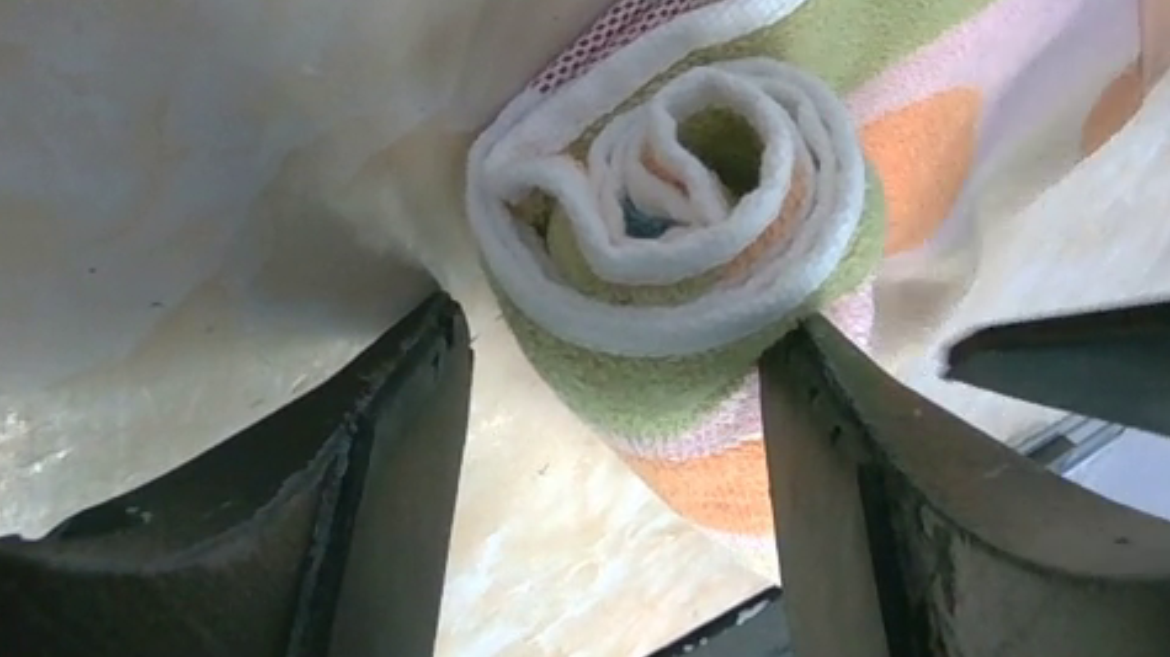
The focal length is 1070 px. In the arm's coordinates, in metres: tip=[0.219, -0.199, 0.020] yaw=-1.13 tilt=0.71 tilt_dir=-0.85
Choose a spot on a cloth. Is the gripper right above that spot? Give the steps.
Cloth: at (905, 30)
Spot straight below the gripper: (606, 317)
Offset right in the image ≈ 0.052 m
Offset up in the image ≈ 0.028 m
Image right, in the arm's axes = (cos(yaw), sin(yaw)) = (cos(-1.13), sin(-1.13)) = (0.427, -0.904)
Image up, in the arm's axes = (-sin(yaw), cos(yaw)) = (0.904, 0.427)
Move = offset right × image right + offset up × image up = 0.052 × (0.427, -0.904) + 0.028 × (0.904, 0.427) = (0.048, -0.035) m
Target = tip + move = (0.219, -0.199) + (0.048, -0.035) = (0.267, -0.234) m
Length of the move = √(0.048² + (-0.035)²) = 0.059 m
Lined up (within 0.02 m)? 0.059 ≥ 0.02, so no
